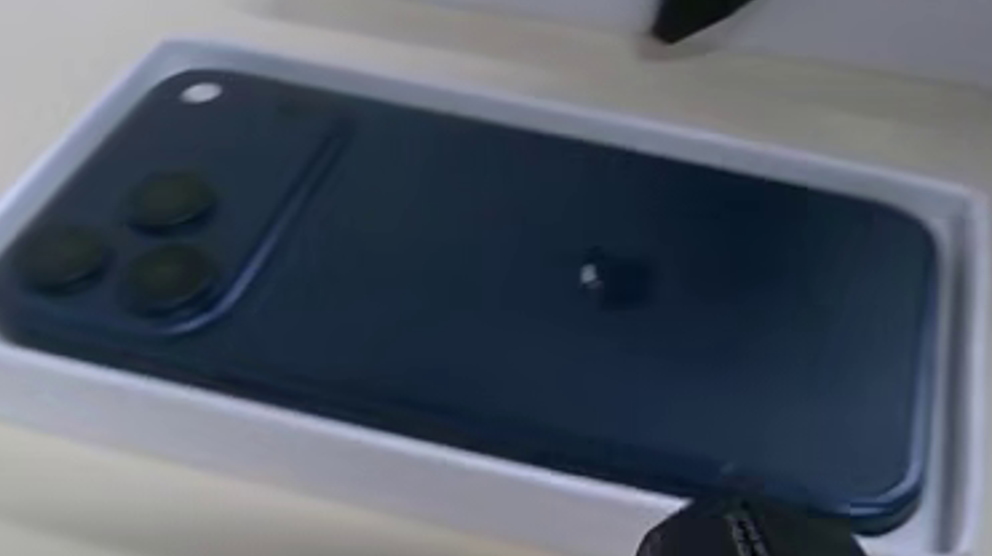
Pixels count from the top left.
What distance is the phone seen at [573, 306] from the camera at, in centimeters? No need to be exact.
around 18 cm
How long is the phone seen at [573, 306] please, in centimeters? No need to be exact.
around 15 cm
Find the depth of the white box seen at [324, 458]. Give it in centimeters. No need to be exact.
around 16 cm
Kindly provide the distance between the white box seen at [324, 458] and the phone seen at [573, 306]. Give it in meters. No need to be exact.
around 0.05 m
